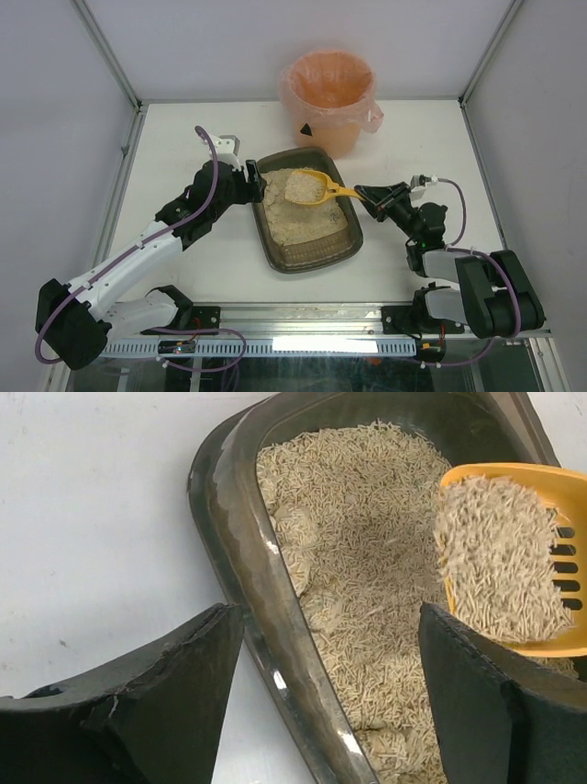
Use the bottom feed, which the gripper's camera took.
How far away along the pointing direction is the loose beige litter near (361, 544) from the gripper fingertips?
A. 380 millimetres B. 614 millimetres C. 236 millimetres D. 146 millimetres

D. 146 millimetres

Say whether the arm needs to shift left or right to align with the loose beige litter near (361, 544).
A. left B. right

B. right

